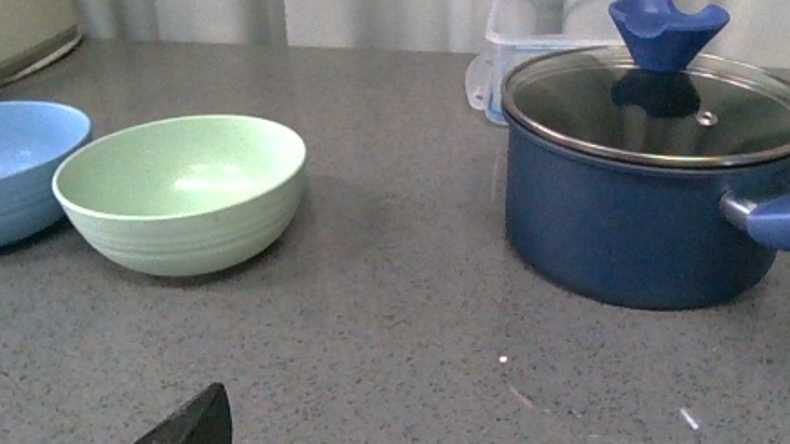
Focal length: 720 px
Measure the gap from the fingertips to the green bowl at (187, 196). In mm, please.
412
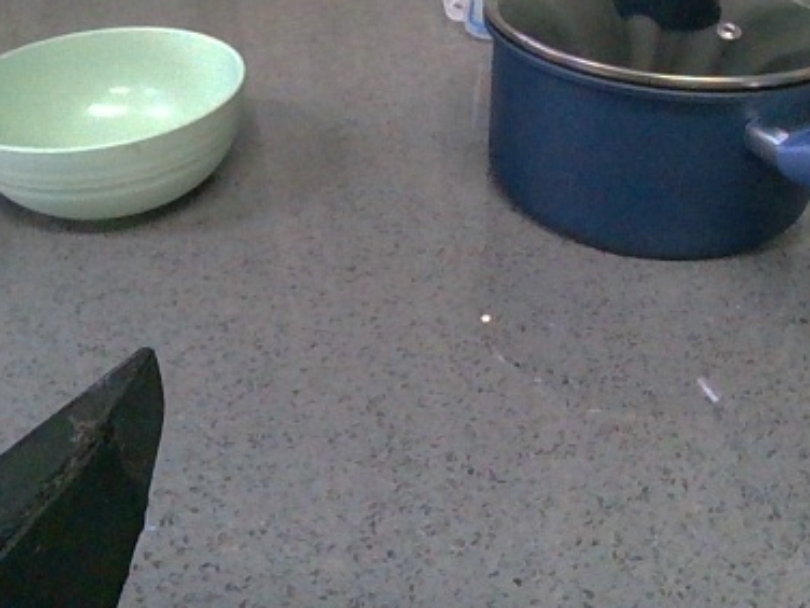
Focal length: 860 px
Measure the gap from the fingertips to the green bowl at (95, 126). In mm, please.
410
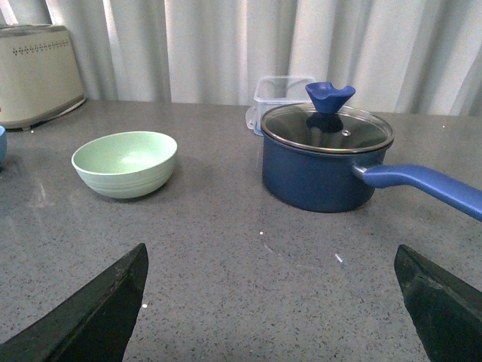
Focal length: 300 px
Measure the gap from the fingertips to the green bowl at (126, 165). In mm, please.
411
